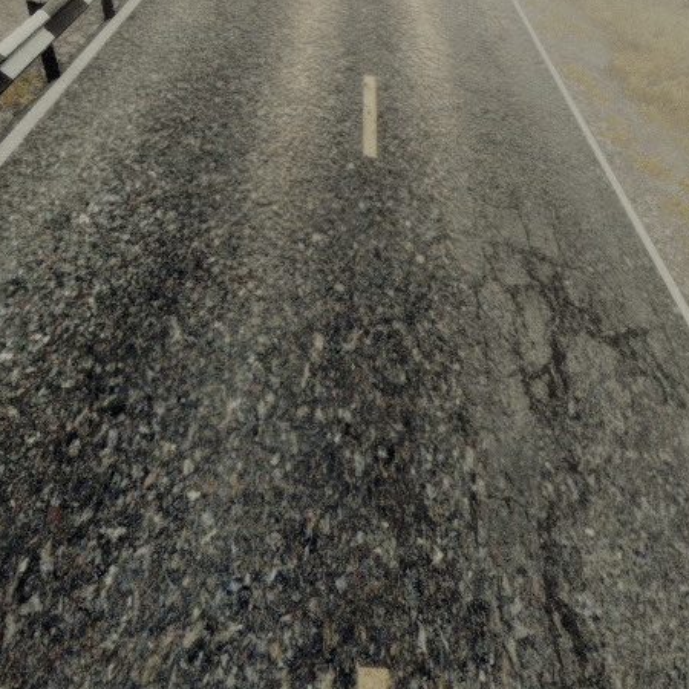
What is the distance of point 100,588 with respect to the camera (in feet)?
8.59

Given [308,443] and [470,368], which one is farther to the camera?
[470,368]

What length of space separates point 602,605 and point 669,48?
12.5m

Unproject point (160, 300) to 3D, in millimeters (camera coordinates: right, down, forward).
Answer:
(-1469, -343, 3954)

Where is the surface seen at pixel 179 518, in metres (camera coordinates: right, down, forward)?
(-0.98, 1.04, 2.91)

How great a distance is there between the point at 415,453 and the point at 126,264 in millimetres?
2828

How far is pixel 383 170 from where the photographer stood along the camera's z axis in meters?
5.76

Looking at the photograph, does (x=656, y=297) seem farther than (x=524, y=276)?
Yes

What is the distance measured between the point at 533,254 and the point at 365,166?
2162mm

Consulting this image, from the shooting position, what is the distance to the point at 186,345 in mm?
3715

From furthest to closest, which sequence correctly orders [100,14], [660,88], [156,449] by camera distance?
[660,88] > [100,14] > [156,449]

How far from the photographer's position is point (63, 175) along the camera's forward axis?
477cm

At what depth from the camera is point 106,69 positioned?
6196 mm

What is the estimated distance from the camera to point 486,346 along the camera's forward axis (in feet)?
14.1

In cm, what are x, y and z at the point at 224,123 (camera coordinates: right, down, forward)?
(-139, -256, 580)

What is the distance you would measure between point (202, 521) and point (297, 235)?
2815mm

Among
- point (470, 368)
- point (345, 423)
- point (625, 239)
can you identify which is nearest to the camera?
point (345, 423)

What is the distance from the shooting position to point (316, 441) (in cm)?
339

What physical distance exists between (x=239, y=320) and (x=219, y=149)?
2.50m

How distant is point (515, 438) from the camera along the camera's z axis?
12.2ft

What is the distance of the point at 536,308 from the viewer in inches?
188

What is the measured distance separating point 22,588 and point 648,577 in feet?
12.5

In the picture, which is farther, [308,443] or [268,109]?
[268,109]
